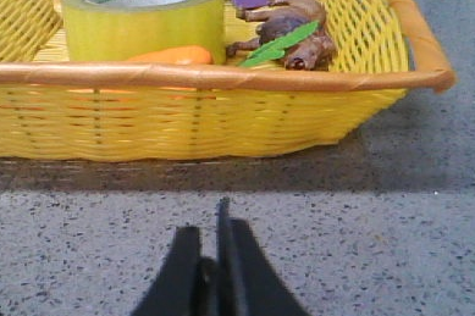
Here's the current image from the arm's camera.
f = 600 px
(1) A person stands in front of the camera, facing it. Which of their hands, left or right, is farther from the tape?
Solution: left
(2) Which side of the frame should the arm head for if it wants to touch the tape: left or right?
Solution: left
